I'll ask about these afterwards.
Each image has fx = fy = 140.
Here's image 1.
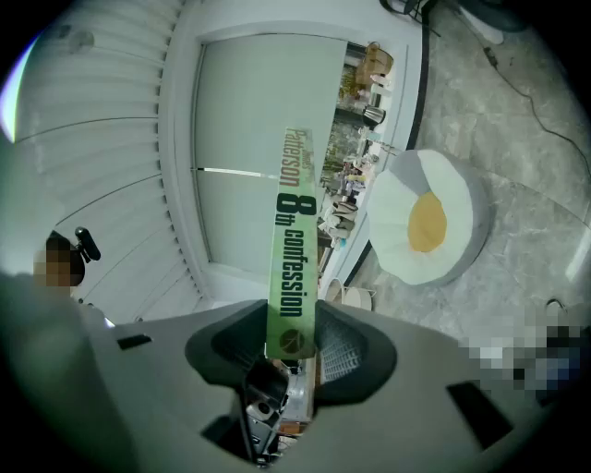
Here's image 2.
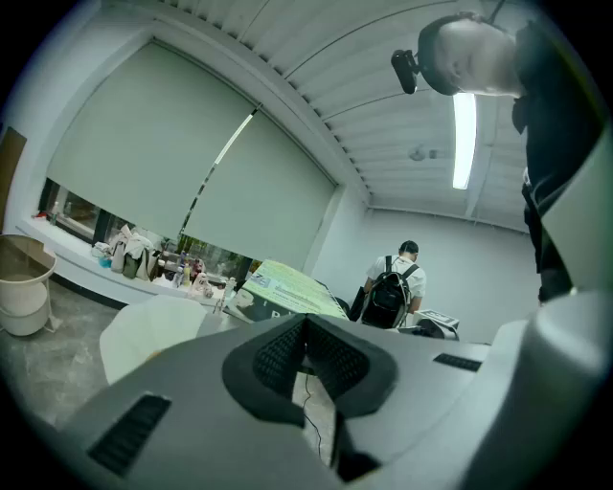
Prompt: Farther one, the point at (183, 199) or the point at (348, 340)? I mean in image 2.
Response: Looks like the point at (183, 199).

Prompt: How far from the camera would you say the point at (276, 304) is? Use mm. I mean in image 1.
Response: The camera is 92 millimeters from the point at (276, 304).

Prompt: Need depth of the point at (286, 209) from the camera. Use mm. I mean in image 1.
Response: I'd estimate 114 millimeters.

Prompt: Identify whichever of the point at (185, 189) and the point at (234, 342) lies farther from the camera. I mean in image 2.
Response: The point at (185, 189) is more distant.

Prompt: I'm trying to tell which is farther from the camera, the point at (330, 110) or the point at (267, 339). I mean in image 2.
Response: The point at (330, 110) is the more distant one.

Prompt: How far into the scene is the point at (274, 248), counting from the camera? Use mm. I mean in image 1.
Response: Approximately 106 millimeters.

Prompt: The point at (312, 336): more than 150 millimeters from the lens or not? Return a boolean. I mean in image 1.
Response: false

